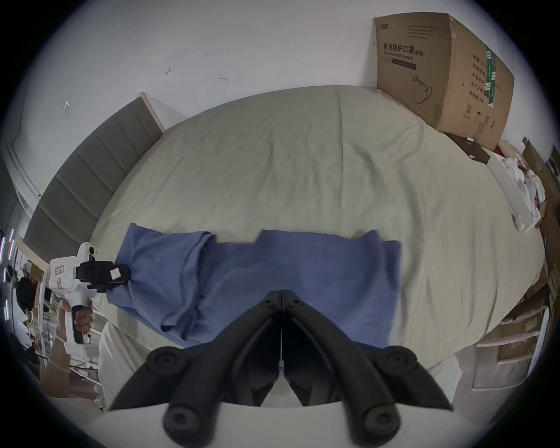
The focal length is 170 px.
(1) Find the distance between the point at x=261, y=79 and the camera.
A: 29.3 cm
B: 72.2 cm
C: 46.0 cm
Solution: B
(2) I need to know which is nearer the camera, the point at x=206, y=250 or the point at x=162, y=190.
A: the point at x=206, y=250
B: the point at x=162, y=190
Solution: A
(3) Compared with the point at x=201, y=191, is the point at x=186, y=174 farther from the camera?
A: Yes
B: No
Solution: A
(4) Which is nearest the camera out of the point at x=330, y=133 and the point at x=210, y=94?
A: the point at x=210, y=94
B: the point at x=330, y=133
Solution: B
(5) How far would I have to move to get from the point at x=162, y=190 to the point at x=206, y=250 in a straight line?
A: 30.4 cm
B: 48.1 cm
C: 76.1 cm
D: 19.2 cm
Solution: A
